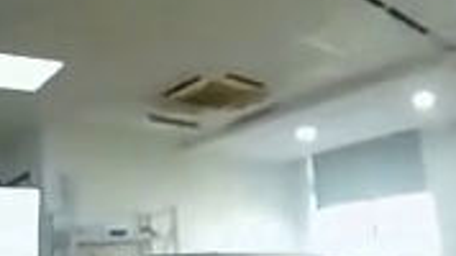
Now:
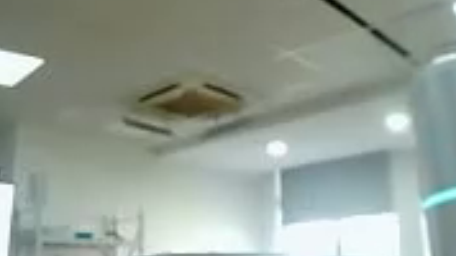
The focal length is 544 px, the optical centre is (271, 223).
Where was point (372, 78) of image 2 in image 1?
[395, 57]
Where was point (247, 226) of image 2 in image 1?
[281, 213]
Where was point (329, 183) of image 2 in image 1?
[361, 165]
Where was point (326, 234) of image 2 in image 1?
[362, 216]
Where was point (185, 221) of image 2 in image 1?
[219, 212]
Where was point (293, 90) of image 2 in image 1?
[316, 75]
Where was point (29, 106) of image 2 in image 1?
[53, 109]
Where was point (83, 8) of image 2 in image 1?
[96, 10]
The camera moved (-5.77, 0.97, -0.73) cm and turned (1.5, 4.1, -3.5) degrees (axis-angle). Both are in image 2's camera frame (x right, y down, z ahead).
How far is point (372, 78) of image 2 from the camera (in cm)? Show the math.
Same point in image 1: (395, 57)
Lens distortion: too large to triangulate
Depth ≈ 426.2 cm
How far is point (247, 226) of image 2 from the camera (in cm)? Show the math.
Same point in image 1: (281, 213)
Lens distortion: small
With the camera's turn undone = (281, 213) rotated by (-1.5, -4.1, 3.5) degrees = (242, 227)
Parallax in x = 242 - 247 = -5 px, too small to triangulate
Depth ≈ 649.9 cm
